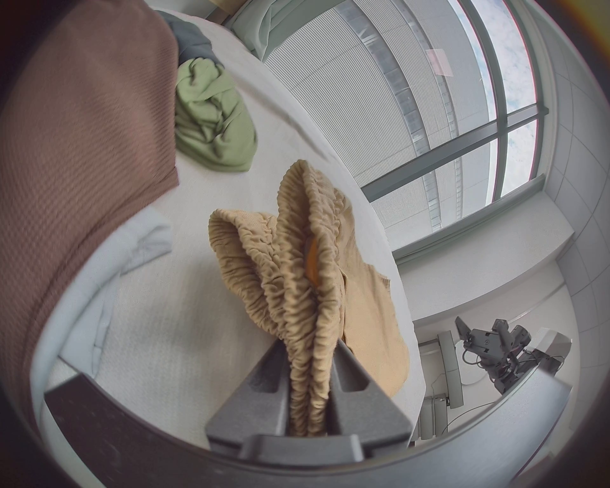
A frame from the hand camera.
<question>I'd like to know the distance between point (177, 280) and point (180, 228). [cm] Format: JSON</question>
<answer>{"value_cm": 3.2}</answer>
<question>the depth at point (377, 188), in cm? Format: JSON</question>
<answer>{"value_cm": 128.6}</answer>
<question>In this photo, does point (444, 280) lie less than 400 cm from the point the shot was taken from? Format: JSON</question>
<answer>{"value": true}</answer>
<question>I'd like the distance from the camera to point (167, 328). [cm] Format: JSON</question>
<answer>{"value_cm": 6.2}</answer>
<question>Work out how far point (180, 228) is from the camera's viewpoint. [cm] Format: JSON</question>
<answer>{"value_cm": 8.6}</answer>
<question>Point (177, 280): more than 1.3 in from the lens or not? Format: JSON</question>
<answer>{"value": true}</answer>
